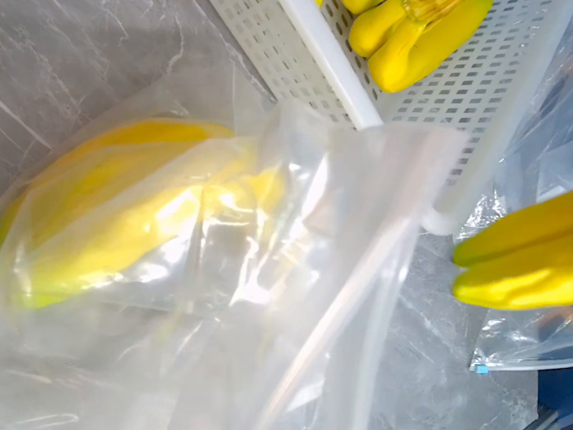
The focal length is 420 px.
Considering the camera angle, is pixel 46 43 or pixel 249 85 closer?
pixel 46 43

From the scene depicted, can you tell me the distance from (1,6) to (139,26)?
7.8 cm

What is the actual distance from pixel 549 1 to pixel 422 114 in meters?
0.142

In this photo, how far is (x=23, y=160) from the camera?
22.2 centimetres

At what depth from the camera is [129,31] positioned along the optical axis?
264 millimetres

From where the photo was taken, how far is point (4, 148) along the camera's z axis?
0.709 feet

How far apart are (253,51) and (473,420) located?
492 mm

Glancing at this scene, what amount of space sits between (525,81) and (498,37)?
68 millimetres

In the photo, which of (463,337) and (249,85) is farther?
(463,337)

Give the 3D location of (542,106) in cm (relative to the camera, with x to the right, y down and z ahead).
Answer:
(24.3, -9.5, 45.6)

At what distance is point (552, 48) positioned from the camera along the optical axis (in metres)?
0.383

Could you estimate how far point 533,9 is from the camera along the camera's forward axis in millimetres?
414

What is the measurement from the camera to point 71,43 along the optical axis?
241 millimetres

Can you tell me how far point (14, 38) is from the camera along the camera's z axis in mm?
222

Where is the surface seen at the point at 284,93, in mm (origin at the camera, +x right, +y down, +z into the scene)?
(-5, -80, 314)

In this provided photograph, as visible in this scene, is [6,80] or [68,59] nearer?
[6,80]

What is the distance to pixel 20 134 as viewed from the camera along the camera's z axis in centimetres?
22.2

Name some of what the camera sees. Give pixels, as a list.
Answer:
- zip-top bag (165,379)
